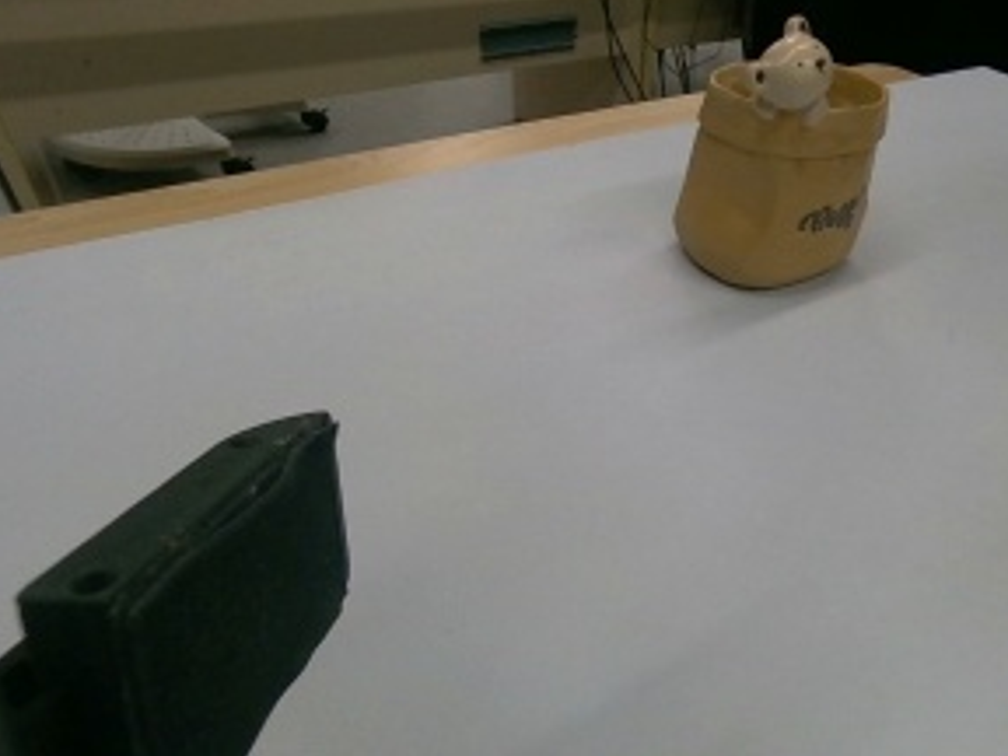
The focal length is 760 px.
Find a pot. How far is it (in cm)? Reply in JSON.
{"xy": [778, 176], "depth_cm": 30.0}
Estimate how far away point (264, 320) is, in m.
0.298
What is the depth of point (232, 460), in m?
0.077
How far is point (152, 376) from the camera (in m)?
0.268
